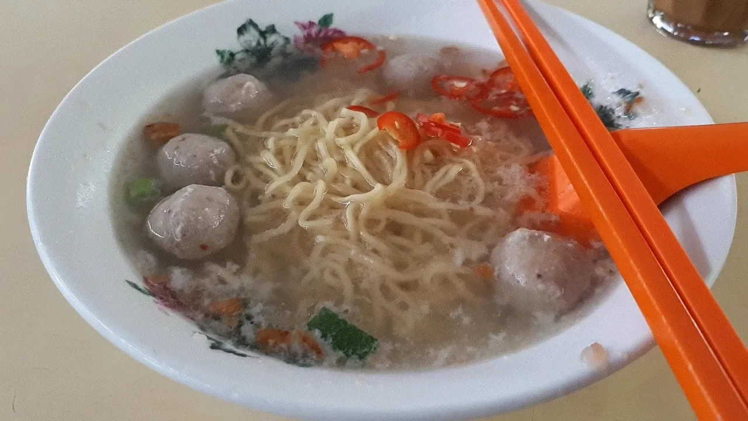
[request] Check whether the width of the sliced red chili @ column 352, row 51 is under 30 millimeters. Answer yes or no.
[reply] Yes
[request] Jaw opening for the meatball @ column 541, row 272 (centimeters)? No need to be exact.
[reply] 3 centimeters
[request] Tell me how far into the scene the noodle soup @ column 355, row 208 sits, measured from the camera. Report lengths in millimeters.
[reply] Roughly 233 millimeters from the viewpoint.
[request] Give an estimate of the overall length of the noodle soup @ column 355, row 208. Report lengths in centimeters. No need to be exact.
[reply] 16 centimeters, roughly.
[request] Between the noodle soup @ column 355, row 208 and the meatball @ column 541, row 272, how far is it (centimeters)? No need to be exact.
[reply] roughly 7 centimeters
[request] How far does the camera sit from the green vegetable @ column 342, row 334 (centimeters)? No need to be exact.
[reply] It's roughly 19 centimeters from the lens.
